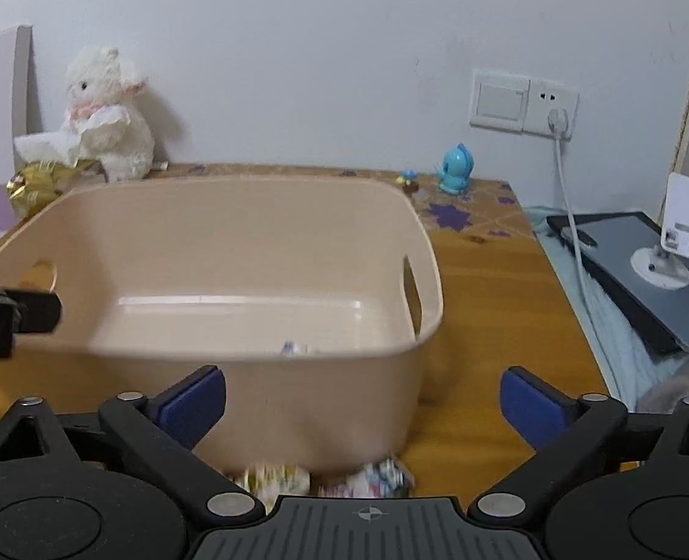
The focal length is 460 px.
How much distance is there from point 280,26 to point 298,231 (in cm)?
40.8

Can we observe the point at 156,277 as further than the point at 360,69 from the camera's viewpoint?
No

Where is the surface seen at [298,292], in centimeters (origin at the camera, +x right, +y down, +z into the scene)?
(-4.1, 1.1, 40.9)

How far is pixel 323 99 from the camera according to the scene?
2.181ft

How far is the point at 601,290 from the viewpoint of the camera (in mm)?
548

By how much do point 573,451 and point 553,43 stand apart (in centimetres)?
69.4

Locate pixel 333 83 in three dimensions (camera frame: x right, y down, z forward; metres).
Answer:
(-0.020, -0.296, 0.650)

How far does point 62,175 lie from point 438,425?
0.569 m

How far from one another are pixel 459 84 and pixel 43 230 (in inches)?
22.98

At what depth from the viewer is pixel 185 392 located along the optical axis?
0.353 ft

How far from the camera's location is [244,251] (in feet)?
1.277

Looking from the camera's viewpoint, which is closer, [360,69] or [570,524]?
[570,524]

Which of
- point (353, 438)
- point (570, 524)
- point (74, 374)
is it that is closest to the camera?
point (570, 524)

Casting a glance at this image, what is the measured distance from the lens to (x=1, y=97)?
0.612 metres

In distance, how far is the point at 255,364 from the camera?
194 millimetres

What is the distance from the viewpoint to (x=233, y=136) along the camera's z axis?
0.709 meters

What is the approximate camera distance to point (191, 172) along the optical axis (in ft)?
2.289

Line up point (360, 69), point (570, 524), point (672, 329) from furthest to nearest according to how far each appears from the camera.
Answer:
point (360, 69)
point (672, 329)
point (570, 524)

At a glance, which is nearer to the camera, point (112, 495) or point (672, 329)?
point (112, 495)

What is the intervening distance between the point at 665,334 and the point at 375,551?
559 millimetres

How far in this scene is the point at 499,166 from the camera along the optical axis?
0.698 metres

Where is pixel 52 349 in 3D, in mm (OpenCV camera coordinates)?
(-142, 35, 188)

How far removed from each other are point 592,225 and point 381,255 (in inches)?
17.94
